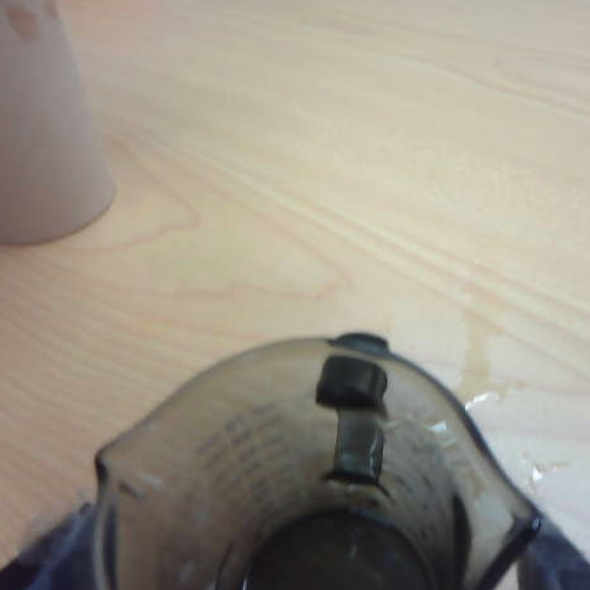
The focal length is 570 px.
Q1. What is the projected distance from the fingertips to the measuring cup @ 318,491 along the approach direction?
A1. Around 0.030 m to go.

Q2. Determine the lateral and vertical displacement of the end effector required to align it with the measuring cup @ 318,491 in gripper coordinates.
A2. You'd move 0.002 m to the left and 0.032 m down.

